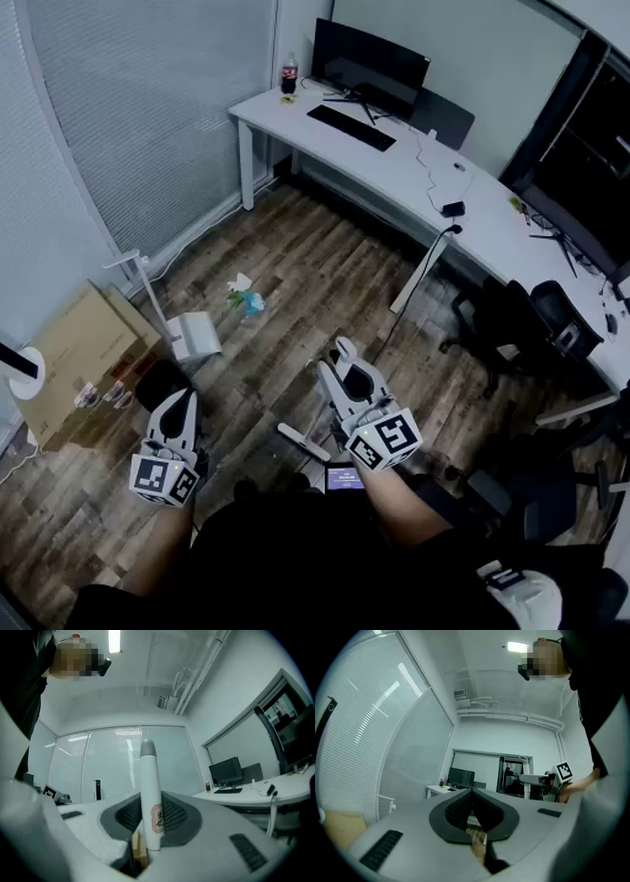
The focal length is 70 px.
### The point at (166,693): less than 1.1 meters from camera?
no

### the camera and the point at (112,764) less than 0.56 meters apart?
no

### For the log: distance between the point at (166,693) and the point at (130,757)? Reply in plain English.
Somewhere around 2.20 meters.

